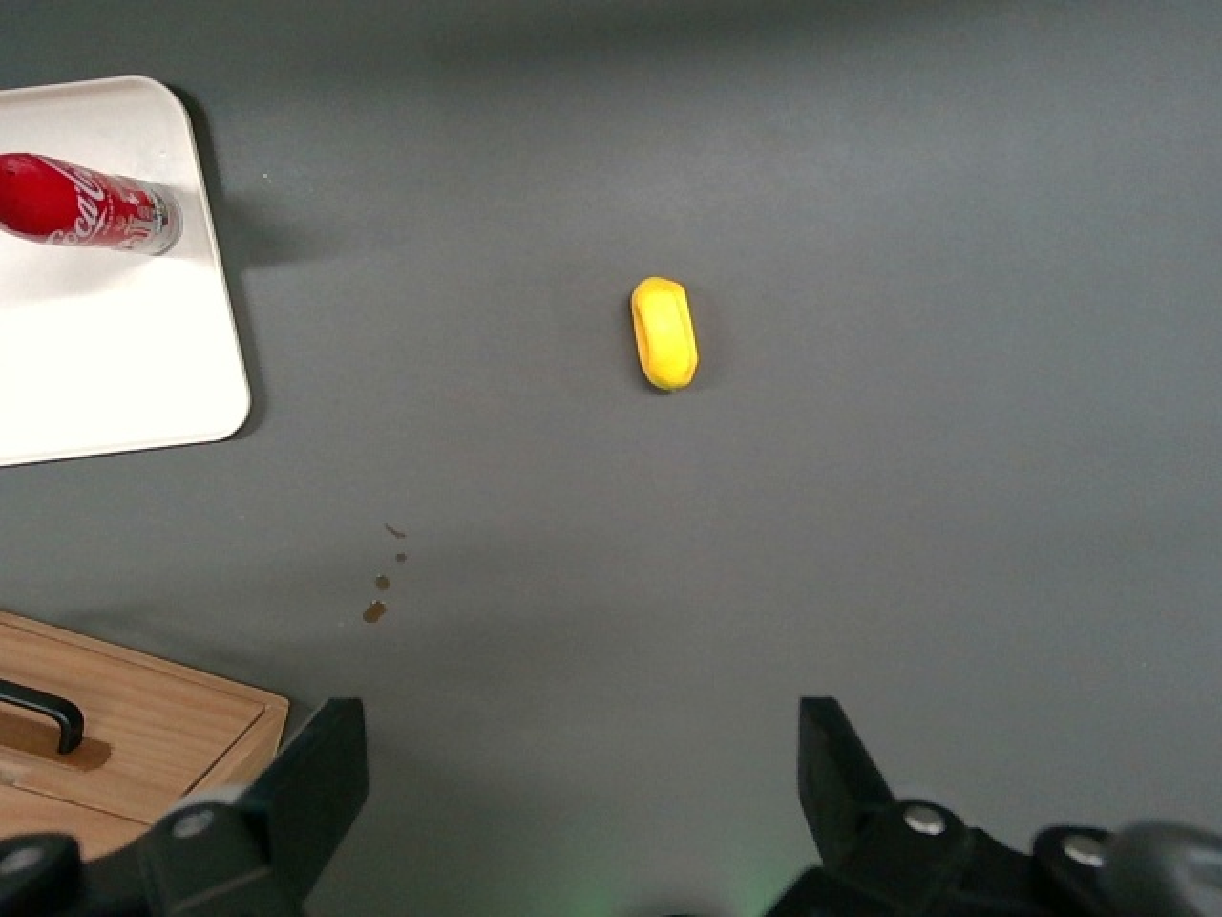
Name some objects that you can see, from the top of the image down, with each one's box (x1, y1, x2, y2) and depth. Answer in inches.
1. white tray: [0, 76, 250, 466], 22.4 in
2. red Coca-Cola bottle: [0, 153, 181, 254], 16.7 in
3. yellow object: [632, 277, 699, 392], 20.7 in
4. wooden drawer box: [0, 611, 288, 860], 21.2 in

